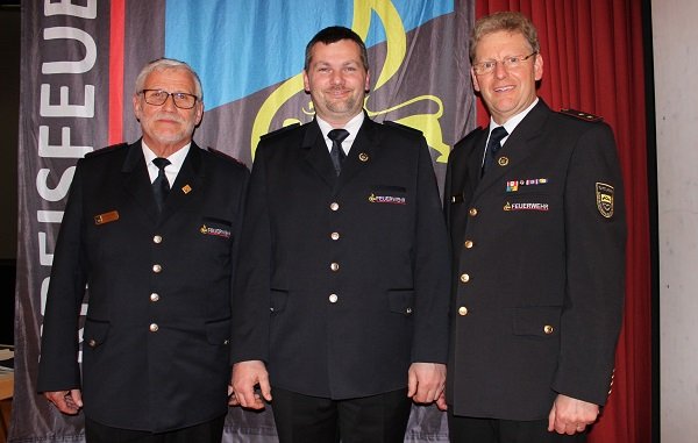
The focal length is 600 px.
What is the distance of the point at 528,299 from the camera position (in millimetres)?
1808

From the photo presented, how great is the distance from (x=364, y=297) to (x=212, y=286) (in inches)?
22.4

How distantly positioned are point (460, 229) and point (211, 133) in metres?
1.46

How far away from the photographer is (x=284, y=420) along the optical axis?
2016 millimetres

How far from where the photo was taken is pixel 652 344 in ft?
8.94

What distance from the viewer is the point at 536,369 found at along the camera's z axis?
1779mm

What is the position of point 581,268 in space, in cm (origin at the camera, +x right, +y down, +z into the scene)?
(67, 13, 172)

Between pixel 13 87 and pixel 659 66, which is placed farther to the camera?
pixel 13 87

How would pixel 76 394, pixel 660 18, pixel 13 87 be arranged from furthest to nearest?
pixel 13 87, pixel 660 18, pixel 76 394

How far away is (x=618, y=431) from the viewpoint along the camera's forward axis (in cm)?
273

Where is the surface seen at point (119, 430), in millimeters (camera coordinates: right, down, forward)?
(-800, 729, 2094)

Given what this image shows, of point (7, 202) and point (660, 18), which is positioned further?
point (7, 202)

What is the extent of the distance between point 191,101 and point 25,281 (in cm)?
134

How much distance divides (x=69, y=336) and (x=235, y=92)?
136 centimetres

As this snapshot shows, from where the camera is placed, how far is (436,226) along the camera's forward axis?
204 centimetres

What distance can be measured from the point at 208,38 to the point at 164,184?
40.2 inches

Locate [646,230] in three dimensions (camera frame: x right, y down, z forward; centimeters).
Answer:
(135, 4, 273)

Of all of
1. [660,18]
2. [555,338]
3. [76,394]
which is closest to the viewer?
[555,338]

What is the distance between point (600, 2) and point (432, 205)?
1.44 meters

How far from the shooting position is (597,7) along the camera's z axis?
274 centimetres

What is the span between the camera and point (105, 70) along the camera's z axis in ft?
9.56

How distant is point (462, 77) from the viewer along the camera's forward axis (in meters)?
2.85
